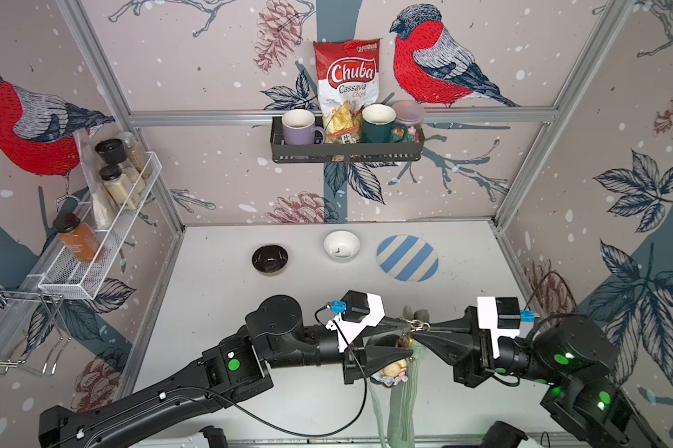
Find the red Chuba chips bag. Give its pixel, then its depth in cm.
(347, 69), 79.1 cm
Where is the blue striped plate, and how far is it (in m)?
(406, 258), 1.127 m
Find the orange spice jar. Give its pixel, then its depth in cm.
(83, 243), 68.2 cm
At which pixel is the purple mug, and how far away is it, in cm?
(299, 128), 82.1 cm
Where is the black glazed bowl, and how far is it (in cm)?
(269, 260), 108.3 cm
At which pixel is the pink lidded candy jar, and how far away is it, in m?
(409, 112), 0.862 m
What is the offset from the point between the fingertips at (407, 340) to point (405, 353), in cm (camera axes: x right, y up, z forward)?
-0.8, -1.2, -2.3
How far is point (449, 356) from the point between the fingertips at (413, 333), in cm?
6.3
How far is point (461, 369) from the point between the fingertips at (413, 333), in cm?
8.3
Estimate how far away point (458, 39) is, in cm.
84.0
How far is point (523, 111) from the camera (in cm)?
94.9
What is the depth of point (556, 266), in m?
0.988
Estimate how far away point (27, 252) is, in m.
0.669
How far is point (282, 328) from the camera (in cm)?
40.8
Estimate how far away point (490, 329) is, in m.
0.422
